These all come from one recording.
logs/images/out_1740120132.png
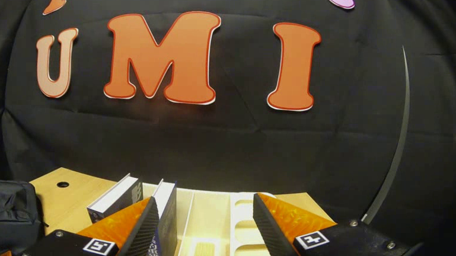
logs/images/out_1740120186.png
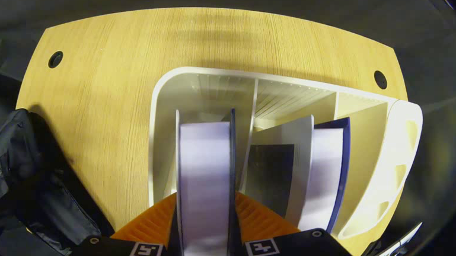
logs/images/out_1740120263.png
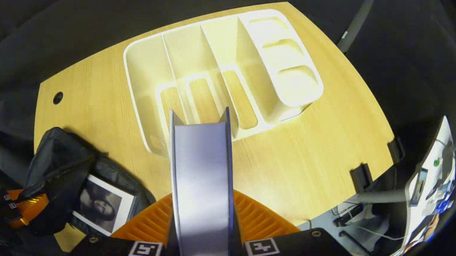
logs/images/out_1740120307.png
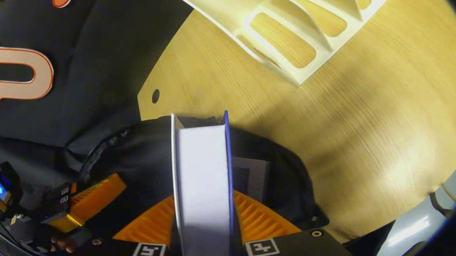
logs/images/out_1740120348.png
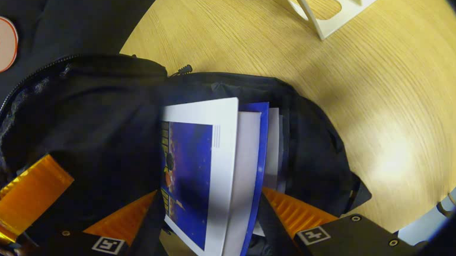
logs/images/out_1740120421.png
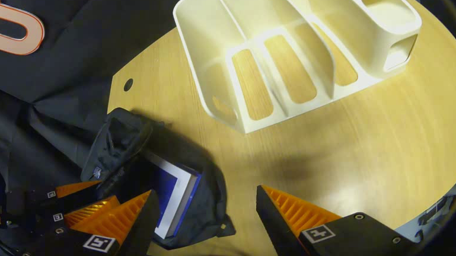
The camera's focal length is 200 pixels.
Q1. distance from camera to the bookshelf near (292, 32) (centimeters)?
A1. ~31.5 cm

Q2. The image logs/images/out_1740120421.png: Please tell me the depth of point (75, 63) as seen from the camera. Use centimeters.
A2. ~52.5 cm

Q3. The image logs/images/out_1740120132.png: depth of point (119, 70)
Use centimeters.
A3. ~44.8 cm

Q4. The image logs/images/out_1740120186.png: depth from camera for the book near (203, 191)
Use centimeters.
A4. ~11.5 cm

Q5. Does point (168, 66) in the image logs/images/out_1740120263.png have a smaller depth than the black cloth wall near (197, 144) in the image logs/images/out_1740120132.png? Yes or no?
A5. yes

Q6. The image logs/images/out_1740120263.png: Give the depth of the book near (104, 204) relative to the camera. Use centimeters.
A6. ~33.5 cm

